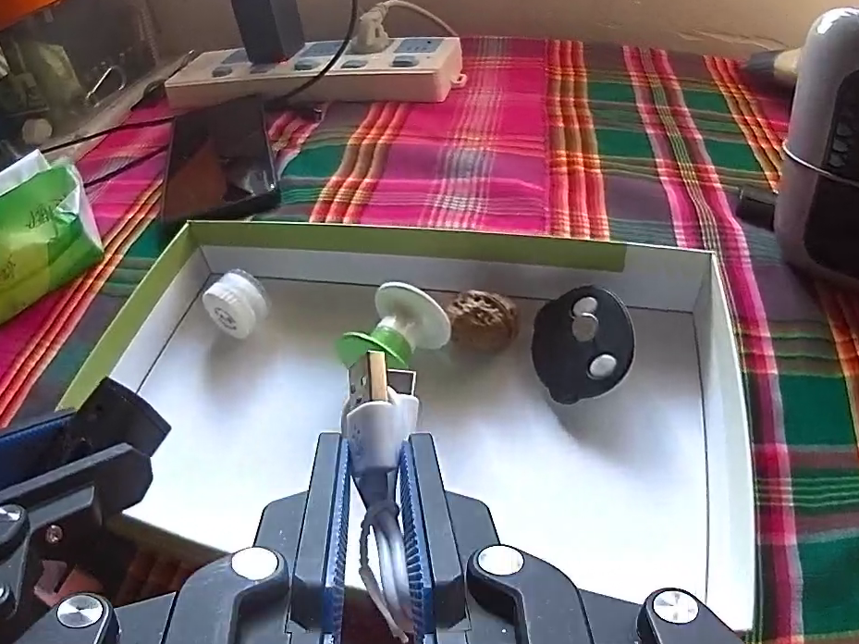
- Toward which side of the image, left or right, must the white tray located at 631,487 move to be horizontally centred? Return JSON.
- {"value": "left"}
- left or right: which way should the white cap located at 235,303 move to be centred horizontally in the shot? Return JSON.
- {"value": "right"}
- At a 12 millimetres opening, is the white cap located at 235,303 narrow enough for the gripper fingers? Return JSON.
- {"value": false}
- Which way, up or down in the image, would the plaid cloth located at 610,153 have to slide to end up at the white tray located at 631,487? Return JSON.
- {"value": "down"}
